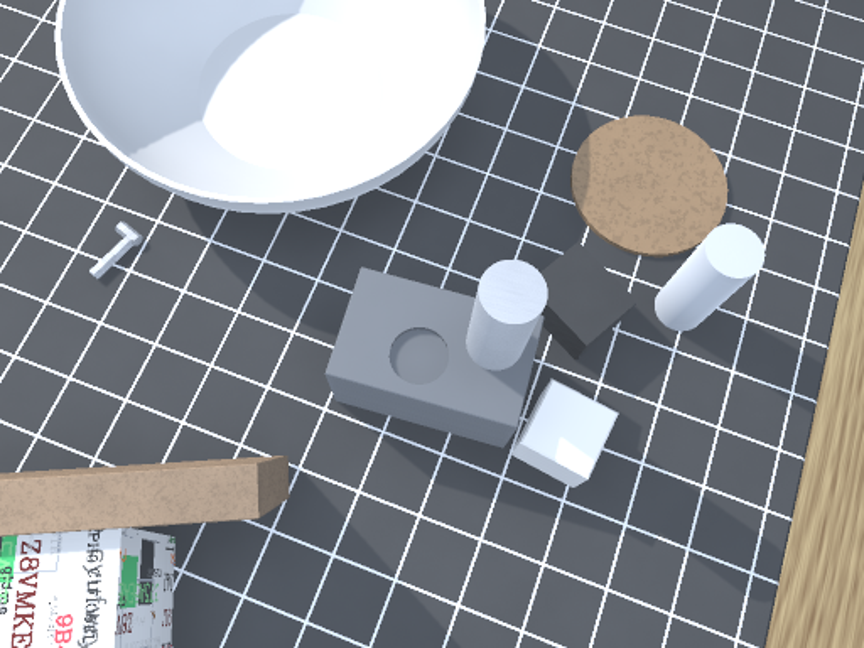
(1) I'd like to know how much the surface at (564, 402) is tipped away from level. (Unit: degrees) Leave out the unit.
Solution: 0
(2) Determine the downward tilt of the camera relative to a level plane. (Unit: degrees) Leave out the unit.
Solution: 71
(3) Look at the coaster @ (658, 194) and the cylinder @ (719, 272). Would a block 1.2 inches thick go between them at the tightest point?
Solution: no
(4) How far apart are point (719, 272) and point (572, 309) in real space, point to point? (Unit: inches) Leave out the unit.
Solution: 3.0
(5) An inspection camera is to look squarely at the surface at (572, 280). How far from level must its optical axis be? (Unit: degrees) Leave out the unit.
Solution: 90
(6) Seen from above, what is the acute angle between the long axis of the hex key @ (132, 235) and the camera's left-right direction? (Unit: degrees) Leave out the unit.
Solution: 51
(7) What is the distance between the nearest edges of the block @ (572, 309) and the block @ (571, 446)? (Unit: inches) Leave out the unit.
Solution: 1.1
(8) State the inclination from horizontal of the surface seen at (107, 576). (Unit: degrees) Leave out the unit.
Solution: 0
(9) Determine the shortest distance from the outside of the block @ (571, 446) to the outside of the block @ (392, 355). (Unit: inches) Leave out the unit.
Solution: 0.2
